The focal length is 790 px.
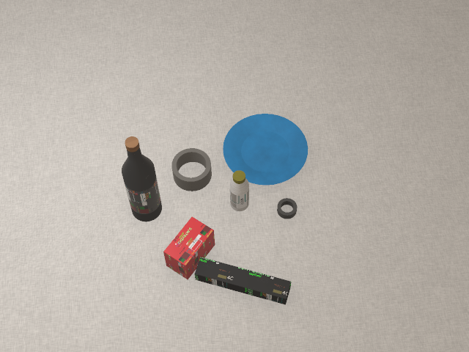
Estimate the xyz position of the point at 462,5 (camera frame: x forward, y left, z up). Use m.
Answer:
(2.314, -0.664, 0.497)

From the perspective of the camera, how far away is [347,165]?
2.040 m

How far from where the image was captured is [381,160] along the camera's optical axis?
6.712 ft

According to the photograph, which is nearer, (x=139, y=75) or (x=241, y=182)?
(x=241, y=182)

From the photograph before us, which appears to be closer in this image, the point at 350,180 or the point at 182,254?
the point at 182,254

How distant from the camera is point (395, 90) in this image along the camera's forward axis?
85.05 inches

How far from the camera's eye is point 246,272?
185.2 centimetres

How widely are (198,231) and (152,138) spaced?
0.350m

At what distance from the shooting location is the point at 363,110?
2128mm

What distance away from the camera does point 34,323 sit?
1833mm

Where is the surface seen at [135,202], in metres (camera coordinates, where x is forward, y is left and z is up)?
(1.886, 0.236, -0.062)

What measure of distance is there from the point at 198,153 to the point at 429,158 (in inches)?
23.44

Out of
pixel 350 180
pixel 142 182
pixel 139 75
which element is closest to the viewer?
pixel 142 182

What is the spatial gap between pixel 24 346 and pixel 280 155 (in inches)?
30.77

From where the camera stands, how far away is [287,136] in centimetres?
207.9

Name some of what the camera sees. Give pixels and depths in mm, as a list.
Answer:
- bottle [239,191]: 1894 mm
- box [242,280]: 1842 mm

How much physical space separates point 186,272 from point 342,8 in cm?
95.4

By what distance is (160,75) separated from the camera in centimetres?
219.9
